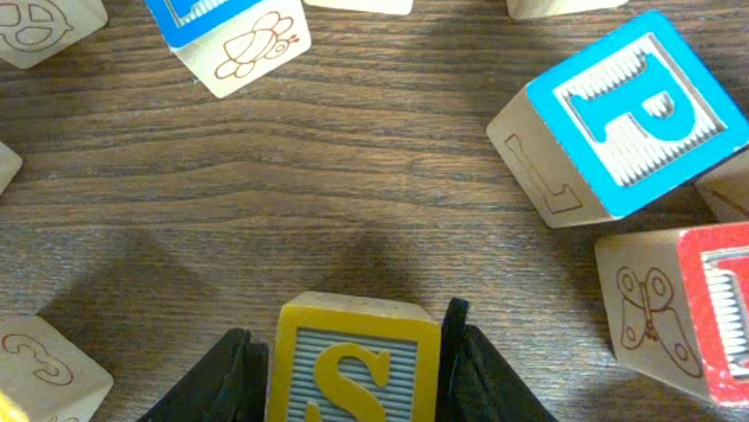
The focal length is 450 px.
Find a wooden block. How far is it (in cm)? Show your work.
Position in the image: (625, 121)
Edge pixels: (574, 57), (659, 196)
Apparent size = √((659 − 574)² + (196 − 57)²) = 163 px
Actual size ≈ 3.1 cm
Distance from the camera = focal length × actual size ÷ apparent size = 450 × 3.1 ÷ 163 = 8.6 cm
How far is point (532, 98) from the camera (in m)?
0.09
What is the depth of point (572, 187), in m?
0.09
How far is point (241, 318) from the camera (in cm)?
12.0
